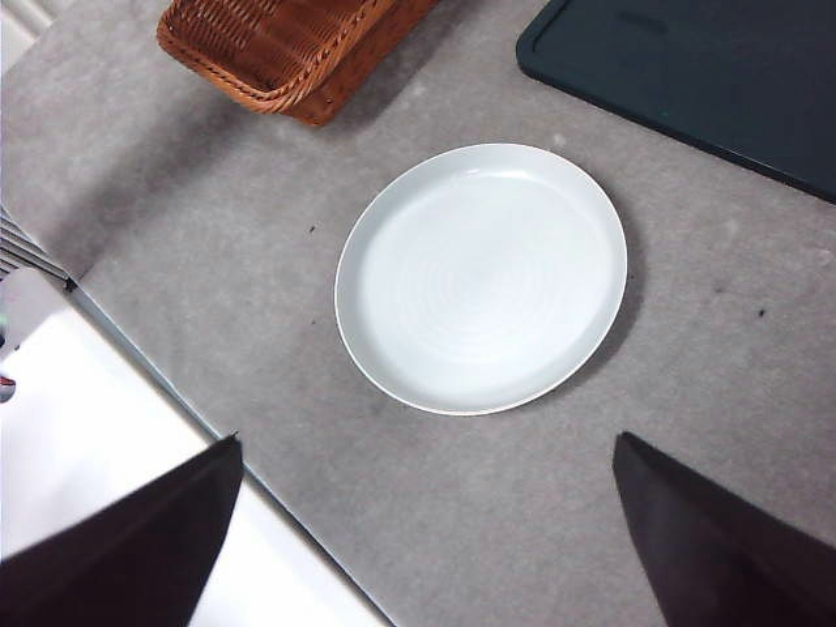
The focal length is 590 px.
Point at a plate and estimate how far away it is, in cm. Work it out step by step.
Location: (483, 267)
Edges: (375, 384), (586, 174)
Size in the image = √((586 − 375)² + (384 − 174)²) = 298 px
True size ≈ 18.5 cm
Depth = focal length × true size / size in the image = 590 × 18.5 / 298 = 36.6 cm
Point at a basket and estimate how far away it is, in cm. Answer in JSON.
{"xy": [294, 58], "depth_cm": 51.3}
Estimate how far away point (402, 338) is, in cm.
38.0
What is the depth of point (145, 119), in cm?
55.9
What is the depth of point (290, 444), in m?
0.382
